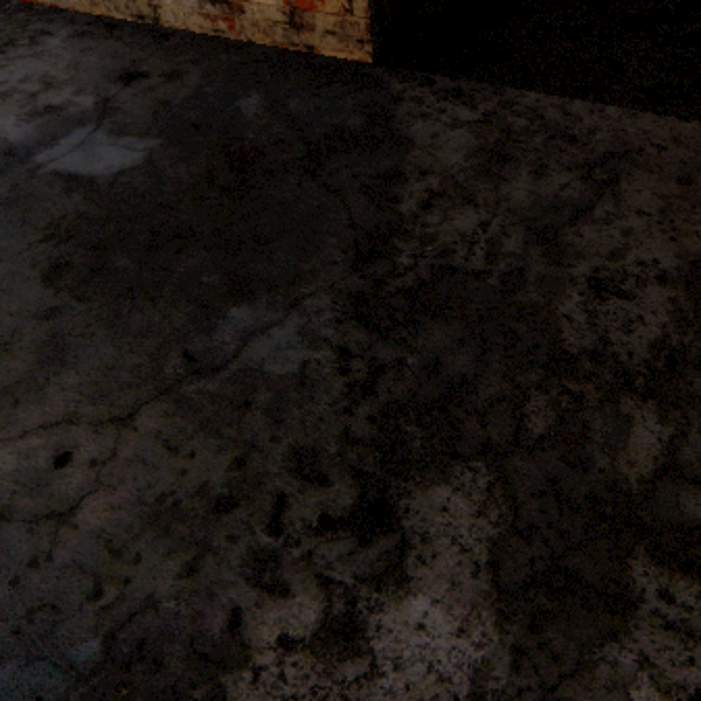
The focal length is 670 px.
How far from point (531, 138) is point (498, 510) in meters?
1.59

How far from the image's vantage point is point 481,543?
60.6 inches

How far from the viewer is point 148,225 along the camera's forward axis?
7.74ft

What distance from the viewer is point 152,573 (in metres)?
1.61

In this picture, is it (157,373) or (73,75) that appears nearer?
(157,373)

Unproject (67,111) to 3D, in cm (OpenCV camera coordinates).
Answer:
(-113, -100, 288)

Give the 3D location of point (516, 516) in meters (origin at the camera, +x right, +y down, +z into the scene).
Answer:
(0.39, 0.38, 1.56)

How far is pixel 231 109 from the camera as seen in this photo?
2.81 metres

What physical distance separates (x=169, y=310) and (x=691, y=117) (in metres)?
2.19

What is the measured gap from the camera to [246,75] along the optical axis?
2.99m

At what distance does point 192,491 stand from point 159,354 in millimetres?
453

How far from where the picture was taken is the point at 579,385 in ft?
5.78

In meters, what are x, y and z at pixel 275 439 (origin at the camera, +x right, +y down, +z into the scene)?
(-0.17, 0.21, 1.78)

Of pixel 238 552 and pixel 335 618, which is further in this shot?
pixel 238 552

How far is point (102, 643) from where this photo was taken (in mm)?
1532

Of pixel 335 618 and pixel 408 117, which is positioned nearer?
pixel 335 618

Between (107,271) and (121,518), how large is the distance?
2.81 ft

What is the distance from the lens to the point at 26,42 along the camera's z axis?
3.32 meters

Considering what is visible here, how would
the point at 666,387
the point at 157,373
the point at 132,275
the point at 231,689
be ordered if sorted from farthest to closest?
the point at 132,275, the point at 157,373, the point at 666,387, the point at 231,689

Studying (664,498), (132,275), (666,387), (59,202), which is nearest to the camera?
(664,498)

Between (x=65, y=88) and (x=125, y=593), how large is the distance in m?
2.29

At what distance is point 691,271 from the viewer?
1.98 metres

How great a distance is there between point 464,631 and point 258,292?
1.13 meters
